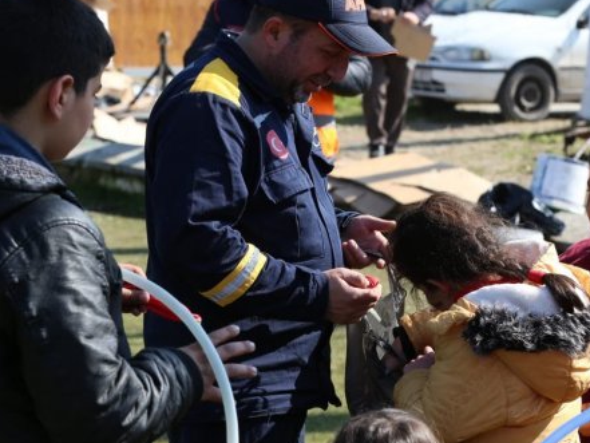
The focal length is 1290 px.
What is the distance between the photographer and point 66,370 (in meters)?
2.37

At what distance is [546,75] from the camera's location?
16353 millimetres

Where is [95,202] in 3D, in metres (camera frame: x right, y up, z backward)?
(-1.71, 0.16, -11.08)

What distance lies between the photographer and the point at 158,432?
8.41 feet

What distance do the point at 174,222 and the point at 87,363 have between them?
3.00 feet

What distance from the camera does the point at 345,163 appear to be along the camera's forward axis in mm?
10120

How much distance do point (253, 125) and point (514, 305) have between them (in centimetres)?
82

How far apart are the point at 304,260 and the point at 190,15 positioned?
19.5 meters

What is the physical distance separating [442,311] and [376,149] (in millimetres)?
9063

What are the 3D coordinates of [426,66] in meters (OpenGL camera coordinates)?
(1.66, 1.97, -16.42)

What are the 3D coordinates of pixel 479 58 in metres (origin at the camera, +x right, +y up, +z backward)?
(2.29, 2.02, -16.04)

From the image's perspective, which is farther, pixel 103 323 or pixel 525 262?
pixel 525 262

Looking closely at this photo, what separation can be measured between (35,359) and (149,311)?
3.73ft

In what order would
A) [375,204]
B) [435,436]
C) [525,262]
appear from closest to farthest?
[435,436], [525,262], [375,204]

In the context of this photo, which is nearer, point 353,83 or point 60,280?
point 60,280

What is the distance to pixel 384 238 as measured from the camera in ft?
12.9

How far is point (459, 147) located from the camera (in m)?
14.1

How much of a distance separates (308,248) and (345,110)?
1388 centimetres

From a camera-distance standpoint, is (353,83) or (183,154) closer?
(183,154)

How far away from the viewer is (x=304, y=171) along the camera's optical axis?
3.56m

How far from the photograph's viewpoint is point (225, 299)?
3331 millimetres

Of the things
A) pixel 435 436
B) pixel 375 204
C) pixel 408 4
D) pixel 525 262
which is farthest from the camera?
pixel 408 4

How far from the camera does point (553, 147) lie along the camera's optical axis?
13.8 metres
